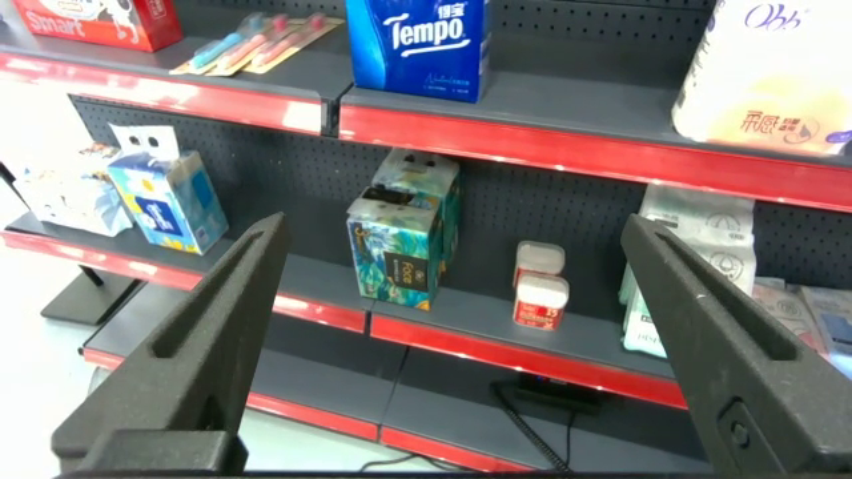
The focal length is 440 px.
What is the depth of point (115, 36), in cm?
60.8
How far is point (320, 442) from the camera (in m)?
0.99
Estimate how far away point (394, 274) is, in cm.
71.6
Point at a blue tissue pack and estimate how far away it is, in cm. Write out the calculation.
Position in the image: (418, 39)
Opposite edges: (352, 51), (487, 51)
Apparent size = 487 - 352 = 135 px
Real size ≈ 15.6 cm
Distance = focal length · real size / apparent size = 440 · 15.6 / 135 = 50.8 cm
